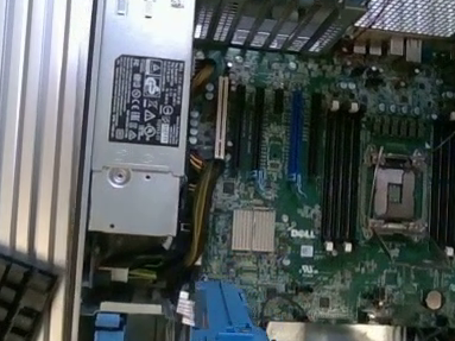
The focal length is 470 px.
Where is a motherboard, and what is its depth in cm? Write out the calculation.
Pixel: (340, 212)
Edge pixels: (327, 319), (332, 56)
Span in pixels = √((332 - 327)² + (319 - 56)²) = 263 px
Physical span ≈ 28.3 cm
Depth = focal length × physical span / span in pixels = 470 × 28.3 / 263 = 50.6 cm
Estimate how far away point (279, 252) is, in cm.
48.9
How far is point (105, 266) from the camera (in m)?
0.383
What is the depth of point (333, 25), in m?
0.434
